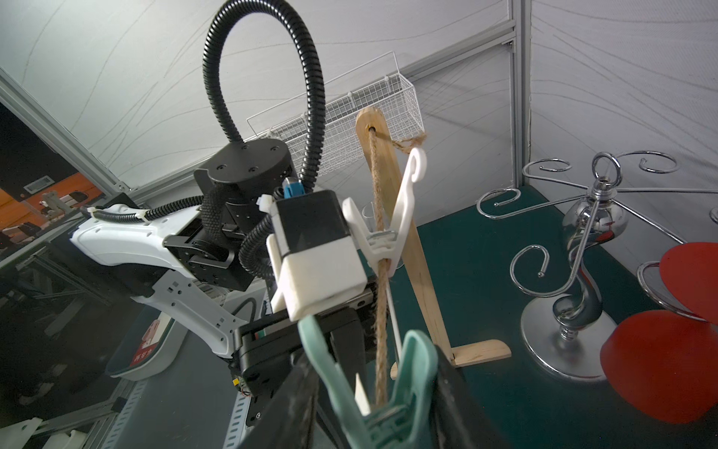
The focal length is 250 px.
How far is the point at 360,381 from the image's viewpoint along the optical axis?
0.144m

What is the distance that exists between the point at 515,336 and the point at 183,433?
2.425 feet

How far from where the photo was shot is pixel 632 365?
0.266 meters

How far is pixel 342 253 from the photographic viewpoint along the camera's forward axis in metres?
0.110

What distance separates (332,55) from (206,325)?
0.550 m

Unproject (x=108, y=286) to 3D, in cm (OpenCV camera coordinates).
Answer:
(-36.7, 8.9, 35.5)

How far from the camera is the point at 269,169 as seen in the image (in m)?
0.185

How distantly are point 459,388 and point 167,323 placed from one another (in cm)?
99.0

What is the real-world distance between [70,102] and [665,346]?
100.9cm

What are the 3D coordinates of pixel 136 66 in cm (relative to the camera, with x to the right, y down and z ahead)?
(-46.6, -28.4, 50.5)

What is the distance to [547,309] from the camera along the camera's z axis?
1.549 ft

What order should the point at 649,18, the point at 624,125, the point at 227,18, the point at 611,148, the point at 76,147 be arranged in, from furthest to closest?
1. the point at 76,147
2. the point at 611,148
3. the point at 624,125
4. the point at 649,18
5. the point at 227,18

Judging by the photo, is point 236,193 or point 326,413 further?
point 236,193

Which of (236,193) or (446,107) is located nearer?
(236,193)

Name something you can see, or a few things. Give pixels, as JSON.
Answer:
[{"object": "white peg", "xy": [384, 248]}]

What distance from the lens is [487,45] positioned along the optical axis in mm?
537

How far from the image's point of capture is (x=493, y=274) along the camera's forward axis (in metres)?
0.591

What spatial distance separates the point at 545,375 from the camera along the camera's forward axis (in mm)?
426
